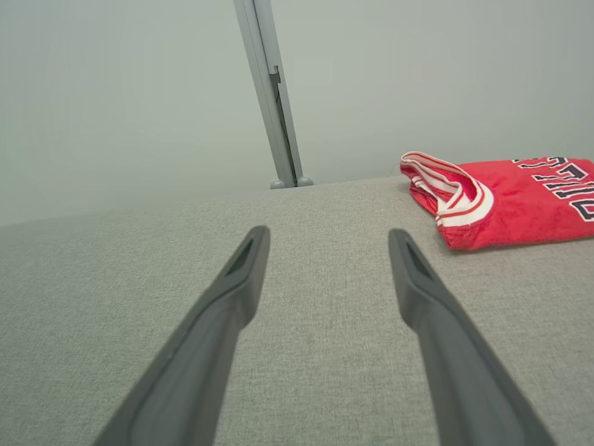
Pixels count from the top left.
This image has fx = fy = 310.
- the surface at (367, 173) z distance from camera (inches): 28.5
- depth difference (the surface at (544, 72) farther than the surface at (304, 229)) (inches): 7.3
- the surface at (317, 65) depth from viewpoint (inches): 24.0
